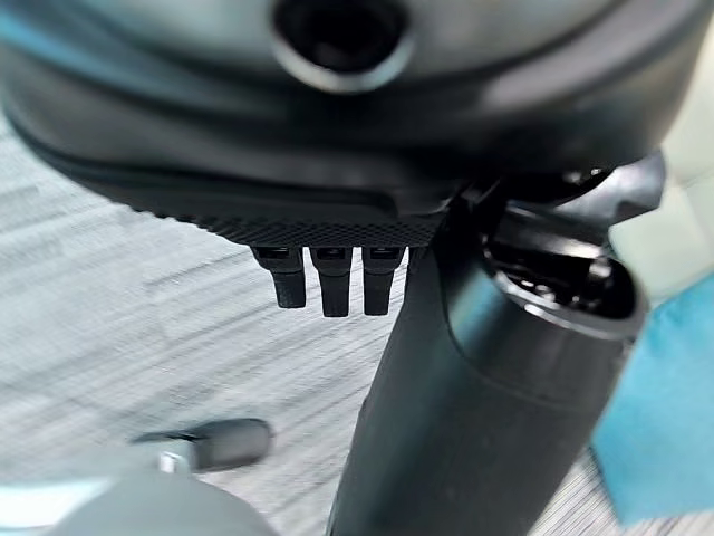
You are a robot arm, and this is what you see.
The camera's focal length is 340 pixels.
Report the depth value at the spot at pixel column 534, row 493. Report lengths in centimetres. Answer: 6.4
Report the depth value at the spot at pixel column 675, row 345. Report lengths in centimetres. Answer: 51.8
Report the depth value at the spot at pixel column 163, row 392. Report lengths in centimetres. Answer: 53.4
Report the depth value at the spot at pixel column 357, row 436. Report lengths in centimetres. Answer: 9.7
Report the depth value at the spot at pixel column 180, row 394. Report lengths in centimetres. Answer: 53.8
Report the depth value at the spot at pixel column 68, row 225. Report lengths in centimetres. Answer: 56.4
